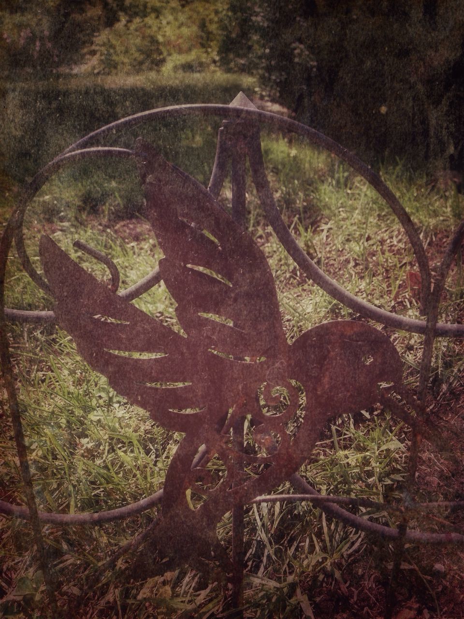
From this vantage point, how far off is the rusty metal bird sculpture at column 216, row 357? I'd say 22.6 inches.
